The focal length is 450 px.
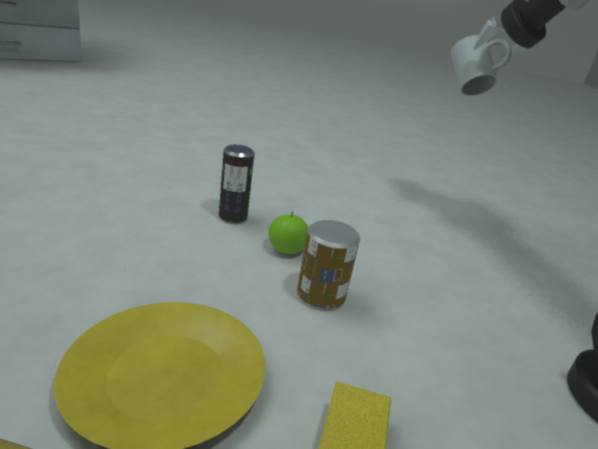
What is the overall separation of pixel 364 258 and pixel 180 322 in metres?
0.34

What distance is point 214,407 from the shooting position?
0.47 metres

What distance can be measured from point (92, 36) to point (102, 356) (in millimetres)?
2191

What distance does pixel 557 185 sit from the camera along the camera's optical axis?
4.362 feet

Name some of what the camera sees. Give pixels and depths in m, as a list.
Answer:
- plate (159, 377): 0.495 m
- mug (477, 65): 0.780 m
- can (327, 264): 0.602 m

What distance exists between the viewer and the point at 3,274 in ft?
2.02

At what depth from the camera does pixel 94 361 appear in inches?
19.51

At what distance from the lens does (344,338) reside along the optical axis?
1.954 ft

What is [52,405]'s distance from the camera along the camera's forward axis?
17.88 inches

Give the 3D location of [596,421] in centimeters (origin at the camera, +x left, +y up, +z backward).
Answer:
(-35.9, -23.8, -52.2)

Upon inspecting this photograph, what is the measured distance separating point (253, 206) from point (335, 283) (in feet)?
1.10

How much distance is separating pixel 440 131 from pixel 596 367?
1.28m

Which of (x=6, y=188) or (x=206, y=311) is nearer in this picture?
(x=206, y=311)

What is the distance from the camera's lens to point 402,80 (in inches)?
105.52

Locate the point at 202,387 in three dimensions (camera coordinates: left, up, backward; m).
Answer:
(0.102, -0.174, -0.490)

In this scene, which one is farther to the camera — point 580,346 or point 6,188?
point 6,188

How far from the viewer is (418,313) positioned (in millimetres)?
666
